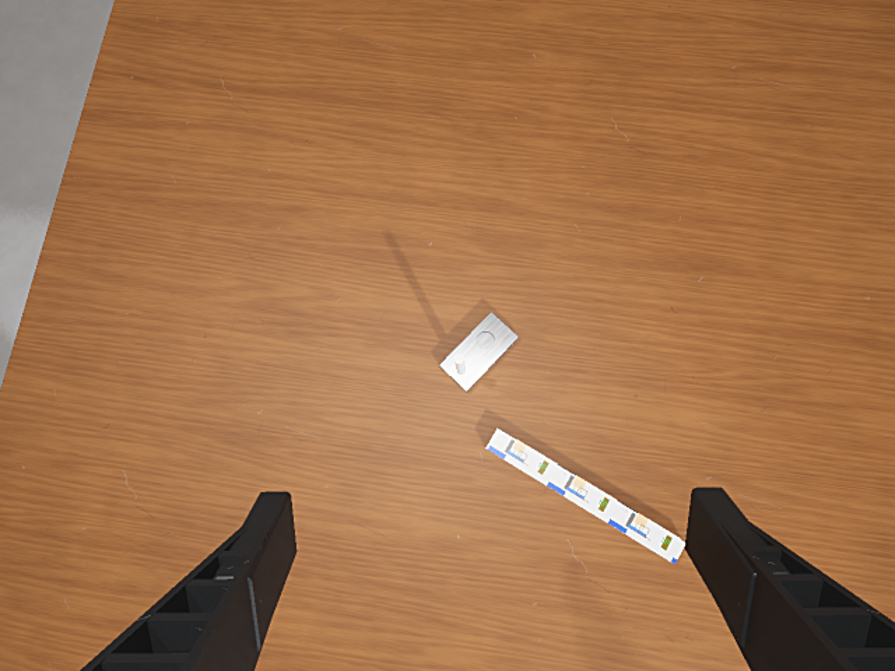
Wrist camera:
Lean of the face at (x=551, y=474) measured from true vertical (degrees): 90 deg
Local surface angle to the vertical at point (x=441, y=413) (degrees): 90 deg
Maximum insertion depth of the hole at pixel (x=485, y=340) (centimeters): 0.5 centimeters
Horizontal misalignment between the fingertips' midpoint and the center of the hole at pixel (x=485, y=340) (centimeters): 11.2 centimeters
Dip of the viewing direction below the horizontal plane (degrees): 78 deg
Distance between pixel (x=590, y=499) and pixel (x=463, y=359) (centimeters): 14.7 centimeters
